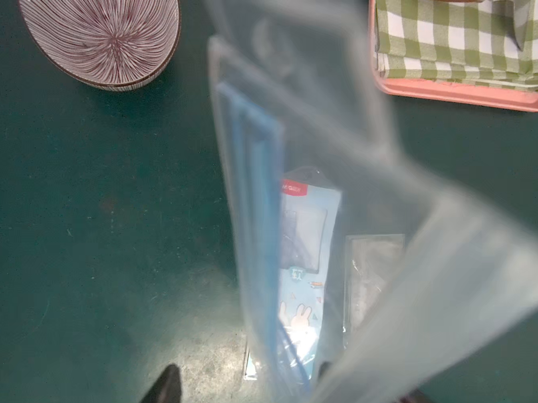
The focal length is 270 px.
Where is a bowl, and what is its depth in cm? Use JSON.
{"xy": [100, 37], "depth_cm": 22.7}
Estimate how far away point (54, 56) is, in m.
0.20
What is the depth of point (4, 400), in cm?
25.3
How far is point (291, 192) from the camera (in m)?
0.30
